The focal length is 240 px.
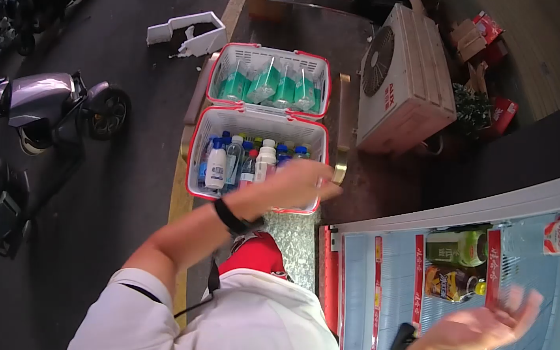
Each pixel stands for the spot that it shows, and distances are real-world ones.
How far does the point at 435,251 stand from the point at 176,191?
1382mm

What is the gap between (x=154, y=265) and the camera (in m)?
0.302

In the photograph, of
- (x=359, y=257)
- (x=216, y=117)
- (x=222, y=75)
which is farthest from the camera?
(x=359, y=257)

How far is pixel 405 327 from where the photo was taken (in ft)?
1.060

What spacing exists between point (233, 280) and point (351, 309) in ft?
2.839

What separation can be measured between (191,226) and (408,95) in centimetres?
99.1

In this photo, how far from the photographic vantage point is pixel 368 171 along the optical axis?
1.463 m

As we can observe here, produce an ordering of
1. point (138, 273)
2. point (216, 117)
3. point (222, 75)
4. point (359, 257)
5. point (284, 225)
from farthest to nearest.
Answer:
1. point (284, 225)
2. point (359, 257)
3. point (222, 75)
4. point (216, 117)
5. point (138, 273)

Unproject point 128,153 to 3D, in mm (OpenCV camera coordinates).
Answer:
(-1033, -155, 1423)

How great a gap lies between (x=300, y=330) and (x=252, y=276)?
0.202m

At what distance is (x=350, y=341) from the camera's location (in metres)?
1.020

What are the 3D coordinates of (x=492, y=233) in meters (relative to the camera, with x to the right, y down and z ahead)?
(0.401, 0.108, 0.317)

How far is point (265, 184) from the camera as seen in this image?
386 mm

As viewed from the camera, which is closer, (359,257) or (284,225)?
(359,257)

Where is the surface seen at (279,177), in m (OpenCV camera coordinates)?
(-0.001, 0.004, 0.389)

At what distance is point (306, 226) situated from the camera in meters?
1.400

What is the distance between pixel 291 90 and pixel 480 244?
76.8cm

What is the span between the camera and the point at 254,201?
0.382 meters

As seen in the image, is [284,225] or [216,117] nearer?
[216,117]

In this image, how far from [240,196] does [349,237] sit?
2.893 feet

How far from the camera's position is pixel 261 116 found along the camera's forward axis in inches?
30.99

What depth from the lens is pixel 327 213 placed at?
1.456m
